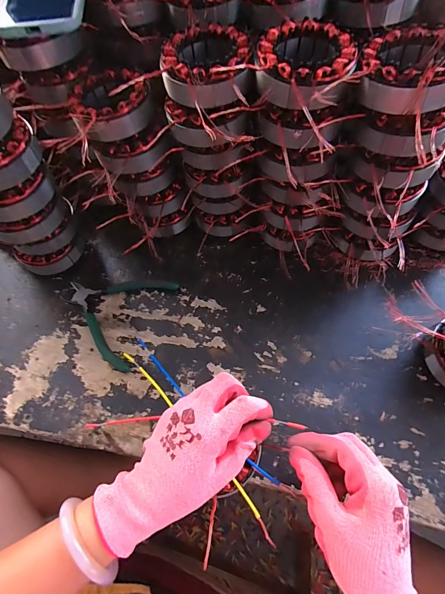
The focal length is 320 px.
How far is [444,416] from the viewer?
337 mm

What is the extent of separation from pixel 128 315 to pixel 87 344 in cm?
6.1

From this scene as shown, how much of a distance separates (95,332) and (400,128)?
15.50 inches

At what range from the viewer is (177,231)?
471 millimetres

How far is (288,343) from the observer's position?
1.271 feet

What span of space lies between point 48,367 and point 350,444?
1.120 ft

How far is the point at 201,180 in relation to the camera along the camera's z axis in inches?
14.93

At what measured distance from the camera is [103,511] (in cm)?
24.5

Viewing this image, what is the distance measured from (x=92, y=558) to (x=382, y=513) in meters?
0.220

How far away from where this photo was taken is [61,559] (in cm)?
23.7

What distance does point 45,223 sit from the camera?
1.201 feet

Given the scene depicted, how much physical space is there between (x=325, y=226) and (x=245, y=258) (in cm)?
11.4

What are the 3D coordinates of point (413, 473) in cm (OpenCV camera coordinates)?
(18.9, 17.4, 31.4)

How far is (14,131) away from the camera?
11.78 inches

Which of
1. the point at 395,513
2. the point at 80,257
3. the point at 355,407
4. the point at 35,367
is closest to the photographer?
the point at 395,513

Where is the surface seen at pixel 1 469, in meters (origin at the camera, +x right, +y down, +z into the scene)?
(-0.275, 0.214, 0.393)

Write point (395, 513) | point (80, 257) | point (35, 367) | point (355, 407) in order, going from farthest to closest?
point (80, 257) > point (35, 367) > point (355, 407) > point (395, 513)

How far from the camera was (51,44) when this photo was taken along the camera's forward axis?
32.6 centimetres

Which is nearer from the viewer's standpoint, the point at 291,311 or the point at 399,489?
the point at 399,489

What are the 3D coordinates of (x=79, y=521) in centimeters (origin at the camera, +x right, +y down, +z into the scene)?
(-11.4, 17.8, 25.2)

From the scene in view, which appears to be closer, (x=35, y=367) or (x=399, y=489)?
(x=399, y=489)

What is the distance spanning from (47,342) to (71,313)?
46 mm
